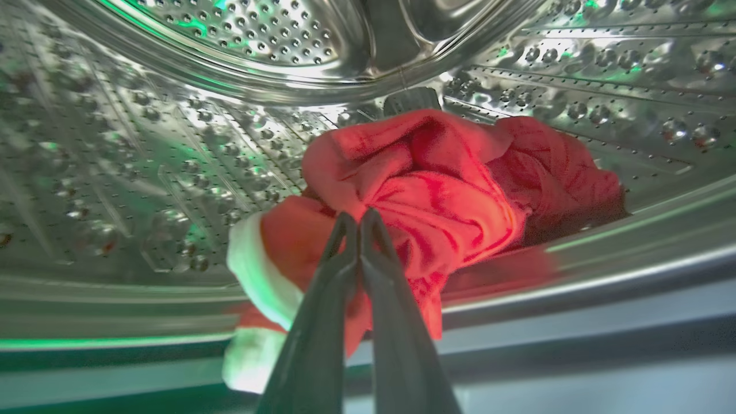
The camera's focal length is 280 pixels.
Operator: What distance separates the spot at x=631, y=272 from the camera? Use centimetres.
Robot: ~11.9 centimetres
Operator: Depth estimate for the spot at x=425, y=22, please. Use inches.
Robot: ~12.8 inches
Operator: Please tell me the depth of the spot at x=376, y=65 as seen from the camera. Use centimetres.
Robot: ~36.6 centimetres
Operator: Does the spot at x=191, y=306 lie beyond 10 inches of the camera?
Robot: no
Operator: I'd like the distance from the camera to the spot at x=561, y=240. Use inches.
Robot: ~6.0 inches
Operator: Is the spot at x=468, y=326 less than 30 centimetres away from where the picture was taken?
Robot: yes
